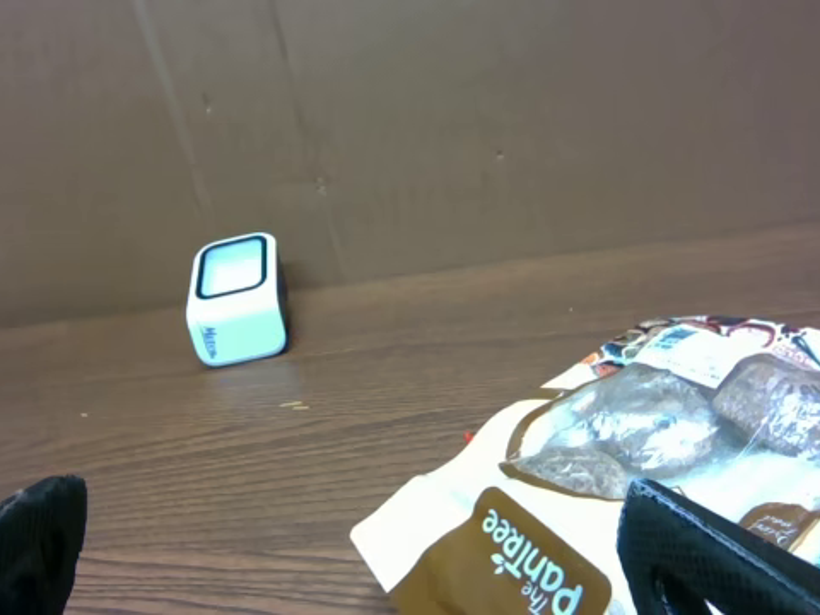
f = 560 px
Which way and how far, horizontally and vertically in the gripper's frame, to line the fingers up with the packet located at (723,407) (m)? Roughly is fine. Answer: Move the gripper 0.16 m right and 0.07 m down.
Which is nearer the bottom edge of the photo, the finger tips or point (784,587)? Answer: Point (784,587) is closer to the bottom edge than the finger tips.
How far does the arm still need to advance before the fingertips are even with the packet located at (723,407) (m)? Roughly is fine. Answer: 0.13 m or so.
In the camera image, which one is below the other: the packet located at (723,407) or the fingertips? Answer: The fingertips appear below the packet located at (723,407) in the camera image.
